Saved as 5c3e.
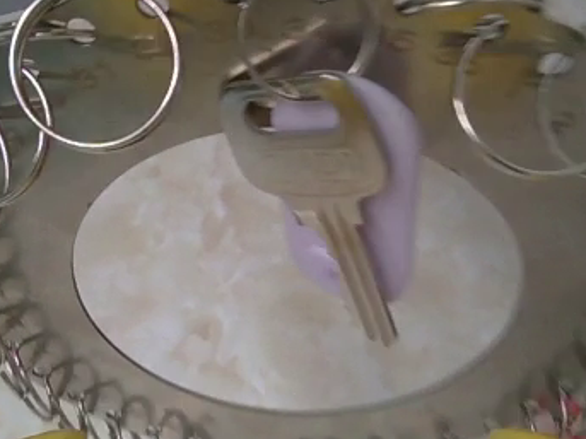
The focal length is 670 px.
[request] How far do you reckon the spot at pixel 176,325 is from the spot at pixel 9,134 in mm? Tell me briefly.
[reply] Roughly 223 millimetres.
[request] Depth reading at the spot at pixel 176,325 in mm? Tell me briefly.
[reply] 334 millimetres from the camera.
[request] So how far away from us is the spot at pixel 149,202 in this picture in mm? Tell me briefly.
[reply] Around 394 millimetres.
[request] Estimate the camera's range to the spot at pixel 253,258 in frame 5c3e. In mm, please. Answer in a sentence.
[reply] Its depth is about 362 millimetres.
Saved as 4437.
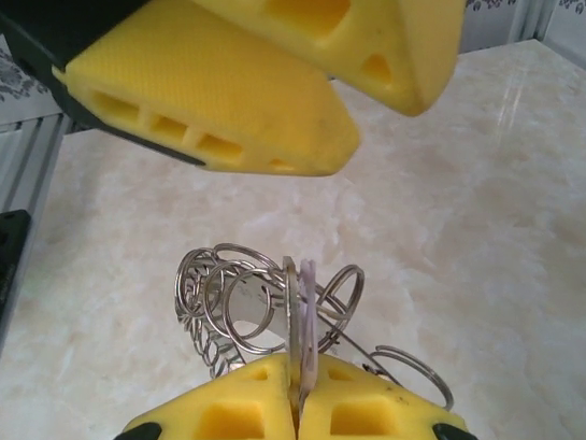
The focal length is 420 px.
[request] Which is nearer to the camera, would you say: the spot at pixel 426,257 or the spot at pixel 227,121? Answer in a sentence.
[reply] The spot at pixel 227,121 is closer to the camera.
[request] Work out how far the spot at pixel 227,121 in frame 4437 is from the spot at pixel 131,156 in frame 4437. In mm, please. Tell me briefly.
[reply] Somewhere around 477 millimetres.
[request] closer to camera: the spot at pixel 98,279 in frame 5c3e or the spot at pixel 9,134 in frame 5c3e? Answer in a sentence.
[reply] The spot at pixel 9,134 in frame 5c3e is the nearer one.
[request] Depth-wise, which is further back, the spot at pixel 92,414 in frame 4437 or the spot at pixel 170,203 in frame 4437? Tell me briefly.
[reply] The spot at pixel 170,203 in frame 4437, I'd say.
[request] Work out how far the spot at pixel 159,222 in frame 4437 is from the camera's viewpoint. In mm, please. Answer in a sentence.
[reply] The camera is 436 millimetres from the spot at pixel 159,222 in frame 4437.
